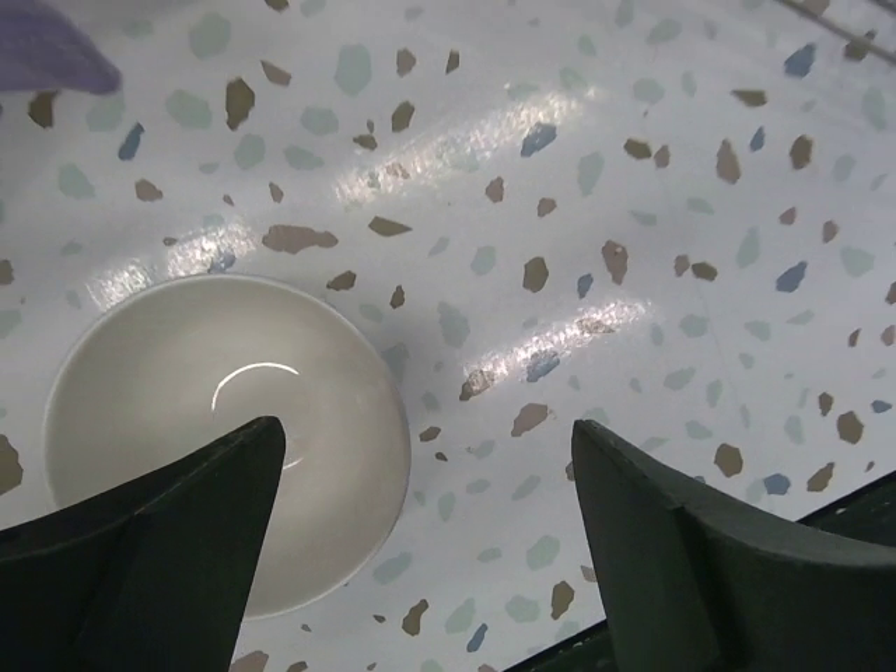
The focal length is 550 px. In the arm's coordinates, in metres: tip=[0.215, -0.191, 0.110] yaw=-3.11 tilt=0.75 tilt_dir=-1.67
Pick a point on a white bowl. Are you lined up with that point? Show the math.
White bowl: pixel (210, 420)
Going straight down, the gripper lands at: (409, 371)
Gap right in the image ≈ -0.088 m
Gap up in the image ≈ -0.020 m
Image right, in the arm's axes = (cos(yaw), sin(yaw)) = (cos(-3.11), sin(-3.11)) = (-1.000, -0.032)
Image up, in the arm's axes = (-sin(yaw), cos(yaw)) = (0.032, -1.000)
Move = gap right · image right + gap up · image up = -0.088 · (-1.000, -0.032) + (-0.020) · (0.032, -1.000) = (0.087, 0.023) m
Target = tip + move = (0.215, -0.191) + (0.087, 0.023) = (0.302, -0.168) m
Distance to move = √(0.087² + 0.023²) = 0.090 m
Lined up (within 0.02 m)? 0.090 ≥ 0.02, so no
